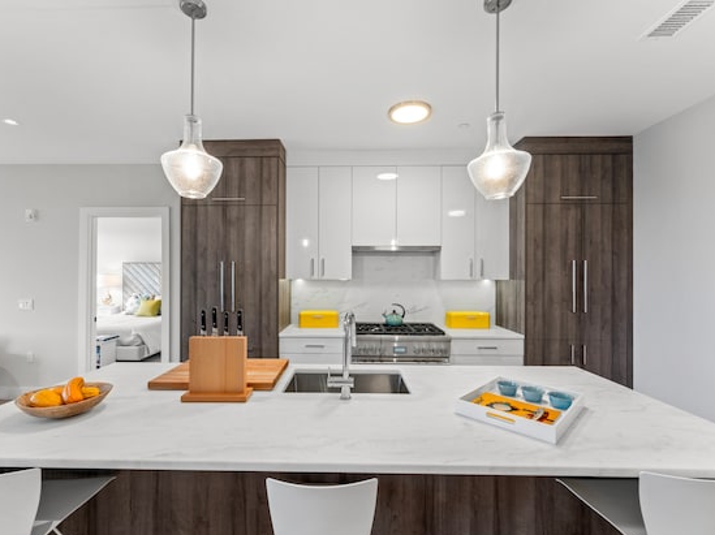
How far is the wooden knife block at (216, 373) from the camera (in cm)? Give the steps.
Opposite edges: (181, 395), (250, 395)
True size across the view ≈ 28.7 cm
Size in the image = 250 - 181 = 69 px
Focal length ≈ 380 px
Depth = focal length × true size / size in the image = 380 × 28.7 / 69 = 158.1 cm
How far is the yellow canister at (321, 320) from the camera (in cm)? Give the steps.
Opposite edges: (298, 318), (339, 319)
True size across the view ≈ 40.6 cm
Size in the image = √((339 - 298)² + (319 - 318)²) = 41 px
Depth = focal length × true size / size in the image = 380 × 40.6 / 41 = 376.3 cm
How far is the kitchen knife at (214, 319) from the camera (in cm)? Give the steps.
Opposite edges: (214, 306), (214, 335)
True size across the view ≈ 12.3 cm
Size in the image = 335 - 306 = 29 px
Depth = focal length × true size / size in the image = 380 × 12.3 / 29 = 161.2 cm
